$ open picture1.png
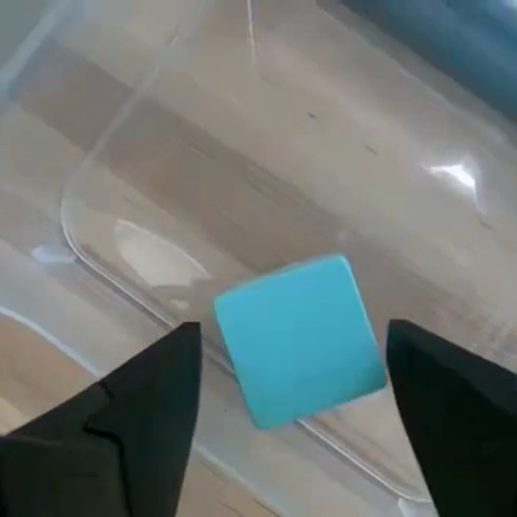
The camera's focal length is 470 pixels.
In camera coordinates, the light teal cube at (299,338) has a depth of 10 cm.
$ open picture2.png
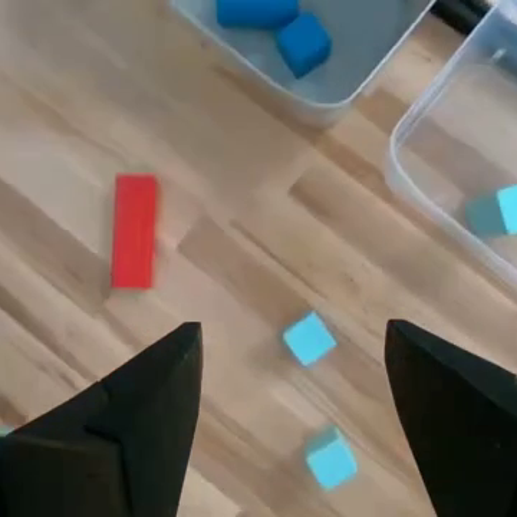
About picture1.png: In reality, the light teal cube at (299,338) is 3 cm wide.
